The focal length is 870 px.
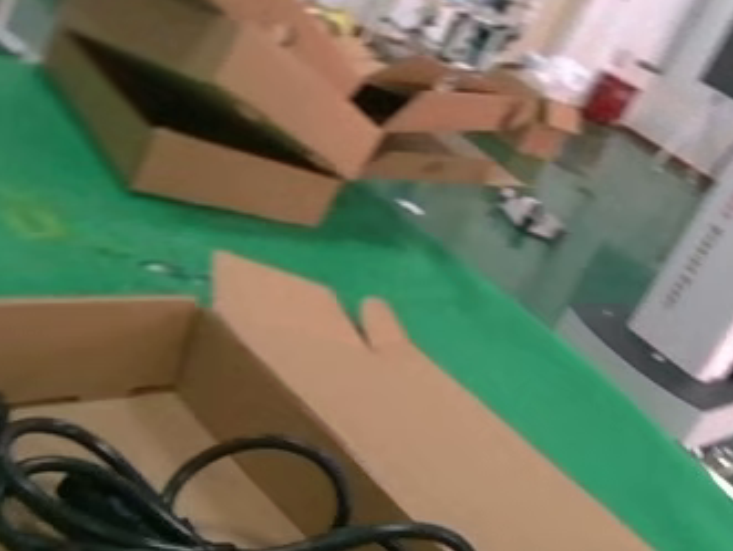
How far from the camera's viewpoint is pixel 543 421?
2.133 ft

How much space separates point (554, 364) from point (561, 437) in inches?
4.54

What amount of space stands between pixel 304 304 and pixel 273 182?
0.650 ft

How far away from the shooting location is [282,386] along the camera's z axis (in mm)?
450

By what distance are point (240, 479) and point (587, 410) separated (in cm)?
34.4

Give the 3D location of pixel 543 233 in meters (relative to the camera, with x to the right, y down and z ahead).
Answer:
(0.852, -0.202, 4.104)

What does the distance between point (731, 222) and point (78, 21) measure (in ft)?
6.539

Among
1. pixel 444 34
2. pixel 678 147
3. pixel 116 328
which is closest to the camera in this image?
pixel 116 328

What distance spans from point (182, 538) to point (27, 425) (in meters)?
0.080

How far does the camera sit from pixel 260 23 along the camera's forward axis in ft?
2.181

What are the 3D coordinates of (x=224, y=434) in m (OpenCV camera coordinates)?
(-0.073, 0.083, 0.468)

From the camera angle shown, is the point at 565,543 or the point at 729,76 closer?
the point at 565,543

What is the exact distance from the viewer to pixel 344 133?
73.0cm

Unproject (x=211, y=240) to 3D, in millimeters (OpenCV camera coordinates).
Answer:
(-116, -27, 681)

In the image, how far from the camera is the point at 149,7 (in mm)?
696

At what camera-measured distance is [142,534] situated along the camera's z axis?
0.354 m

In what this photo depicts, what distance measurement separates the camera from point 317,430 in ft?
1.420

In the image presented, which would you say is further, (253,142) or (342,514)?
(253,142)

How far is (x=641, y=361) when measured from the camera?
233.4 cm

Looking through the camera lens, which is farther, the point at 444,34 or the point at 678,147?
the point at 678,147

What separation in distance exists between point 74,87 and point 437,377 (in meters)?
0.418

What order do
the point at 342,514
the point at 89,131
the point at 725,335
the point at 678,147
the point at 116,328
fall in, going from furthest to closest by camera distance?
the point at 678,147
the point at 725,335
the point at 89,131
the point at 116,328
the point at 342,514

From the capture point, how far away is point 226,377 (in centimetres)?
47.0
